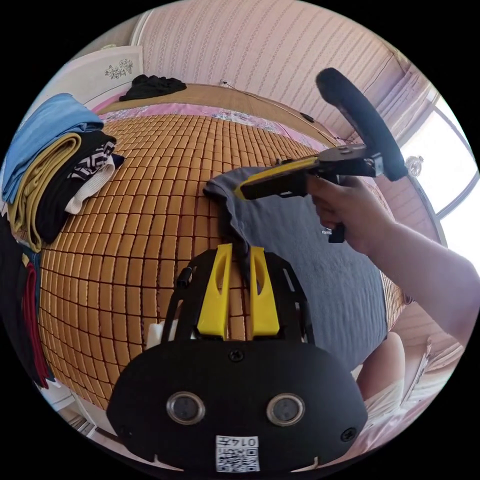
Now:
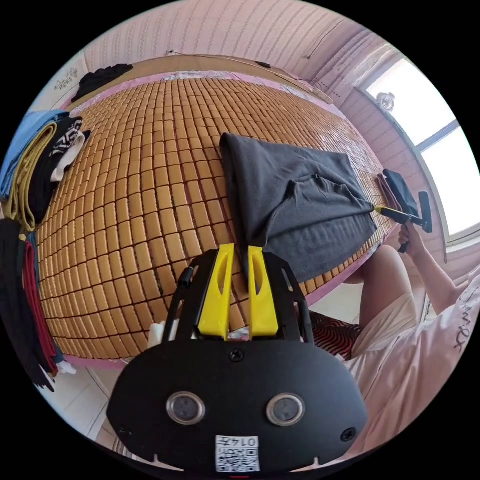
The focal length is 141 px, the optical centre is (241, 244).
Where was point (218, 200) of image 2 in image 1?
hidden
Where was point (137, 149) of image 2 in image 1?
[174, 216]
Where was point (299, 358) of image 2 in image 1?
on the gripper
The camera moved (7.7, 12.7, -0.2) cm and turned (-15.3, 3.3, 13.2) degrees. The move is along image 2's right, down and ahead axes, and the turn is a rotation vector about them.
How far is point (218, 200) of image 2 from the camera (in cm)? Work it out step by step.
Match in image 1: hidden, so can't triangulate
Depth ≈ 24.0 cm
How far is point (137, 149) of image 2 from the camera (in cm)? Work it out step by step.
Match in image 1: (174, 216)
Lens distortion: too large to triangulate
Depth ≈ 21.2 cm
